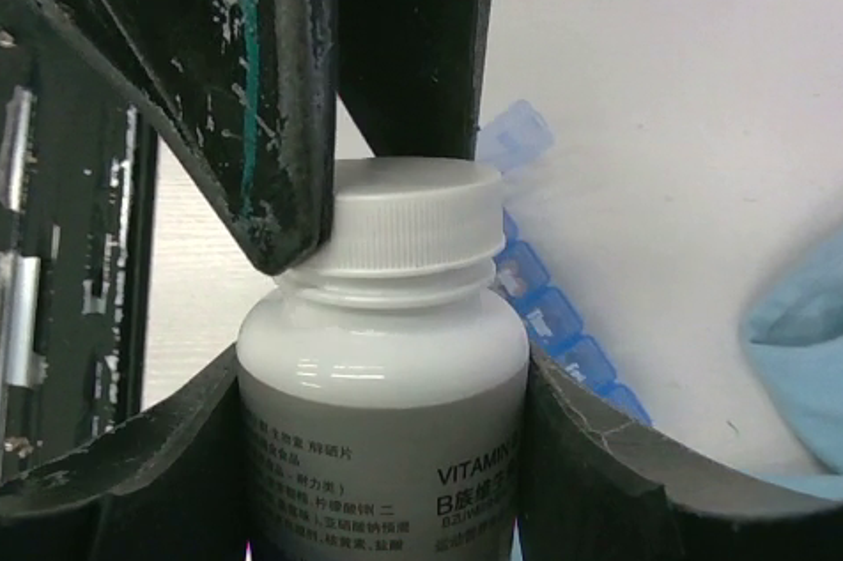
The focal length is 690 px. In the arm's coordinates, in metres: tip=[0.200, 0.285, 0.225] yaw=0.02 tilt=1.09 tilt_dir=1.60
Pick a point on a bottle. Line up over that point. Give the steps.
Bottle: pixel (385, 360)
Spot straight below the gripper: (386, 351)
Gap right in the image ≈ 0.001 m
Gap up in the image ≈ -0.006 m
Image right, in the arm's axes = (cos(yaw), sin(yaw)) = (cos(0.02), sin(0.02)) = (1.000, 0.020)
Image up, in the arm's axes = (-sin(yaw), cos(yaw)) = (-0.020, 1.000)
Move = gap right × image right + gap up × image up = 0.001 × (1.000, 0.020) + (-0.006) × (-0.020, 1.000) = (0.001, -0.006) m
Target = tip + move = (0.200, 0.285) + (0.001, -0.006) = (0.201, 0.279) m
Length of the move = √(0.001² + (-0.006)²) = 0.006 m
Already lined up (within 0.02 m)? 0.006 < 0.02, so yes
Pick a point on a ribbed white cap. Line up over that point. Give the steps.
Ribbed white cap: pixel (413, 216)
Spot straight below the gripper: (386, 351)
Gap right in the image ≈ 0.004 m
Gap up in the image ≈ 0.013 m
Image right, in the arm's axes = (cos(yaw), sin(yaw)) = (cos(0.02), sin(0.02)) = (1.000, 0.020)
Image up, in the arm's axes = (-sin(yaw), cos(yaw)) = (-0.020, 1.000)
Move = gap right × image right + gap up × image up = 0.004 × (1.000, 0.020) + 0.013 × (-0.020, 1.000) = (0.004, 0.013) m
Target = tip + move = (0.200, 0.285) + (0.004, 0.013) = (0.204, 0.298) m
Length of the move = √(0.004² + 0.013²) = 0.014 m
Already lined up (within 0.02 m)? 0.014 < 0.02, so yes
